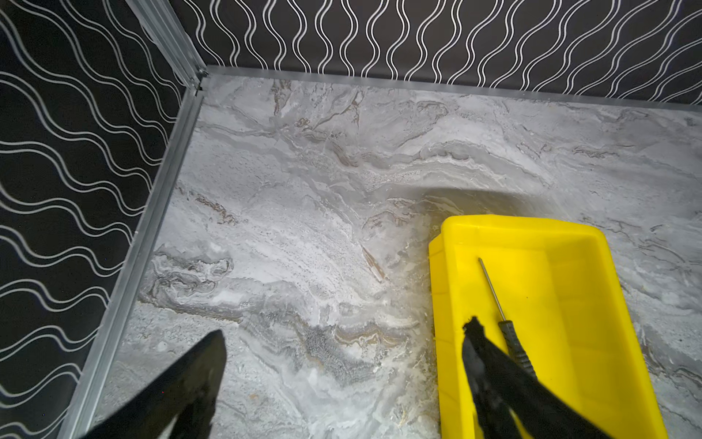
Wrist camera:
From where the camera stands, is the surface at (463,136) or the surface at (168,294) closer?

the surface at (168,294)

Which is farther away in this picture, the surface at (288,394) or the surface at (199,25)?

the surface at (199,25)

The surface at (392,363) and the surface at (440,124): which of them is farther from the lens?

the surface at (440,124)

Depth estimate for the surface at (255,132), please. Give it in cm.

40.0 cm

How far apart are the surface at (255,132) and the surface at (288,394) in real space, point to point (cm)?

34.7 cm

